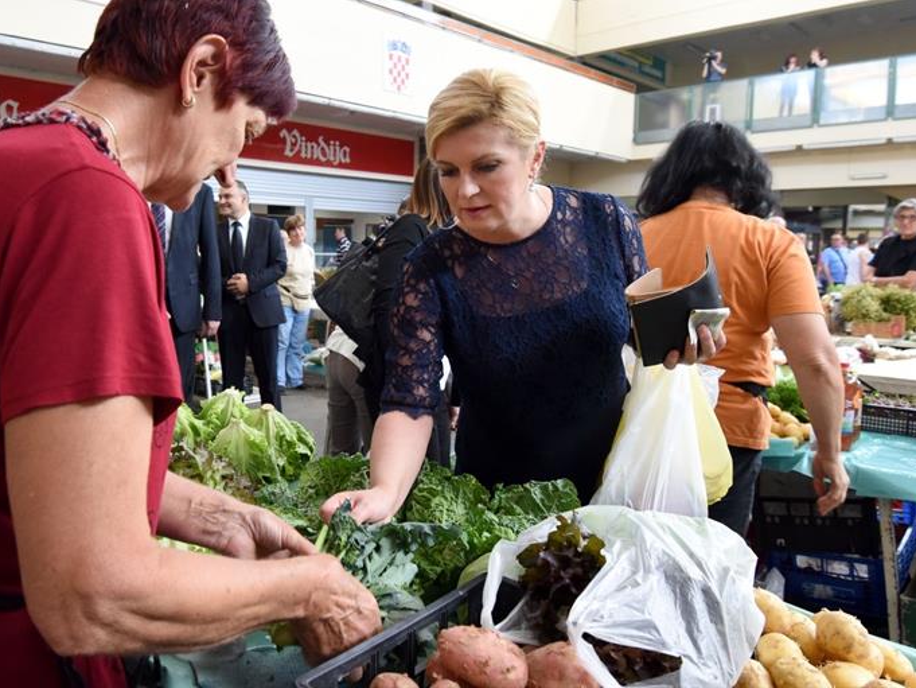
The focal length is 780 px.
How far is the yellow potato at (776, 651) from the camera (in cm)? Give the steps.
Endpoints: (755, 652), (803, 653)
Real size ~ 8.7 cm
Size in pixels = sqrt((803 - 755)**2 + (653 - 652)**2) = 48 px
Depth = focal length * real size / size in pixels = 780 * 8.7 / 48 = 141.4 cm
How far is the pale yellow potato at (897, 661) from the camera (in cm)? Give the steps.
Endpoints: (875, 641), (914, 672)
Real size ~ 9.4 cm
Size in pixels = sqrt((914 - 875)**2 + (672 - 641)**2) = 50 px
Depth = focal length * real size / size in pixels = 780 * 9.4 / 50 = 146.6 cm
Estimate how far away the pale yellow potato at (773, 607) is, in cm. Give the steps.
Endpoints: (768, 590), (780, 633)
Real size ~ 8.7 cm
Size in pixels = sqrt((780 - 768)**2 + (633 - 590)**2) = 45 px
Depth = focal length * real size / size in pixels = 780 * 8.7 / 45 = 150.8 cm
